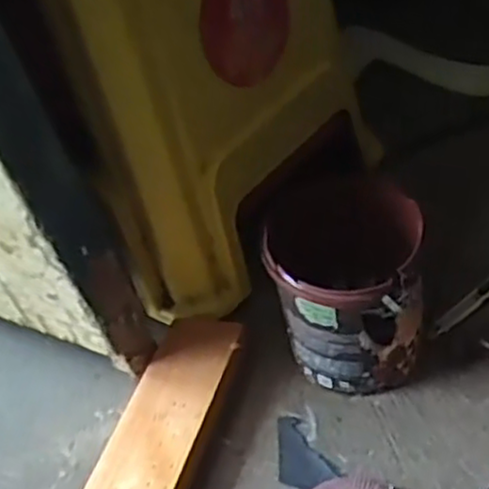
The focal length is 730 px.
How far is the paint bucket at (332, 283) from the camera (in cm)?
68.3
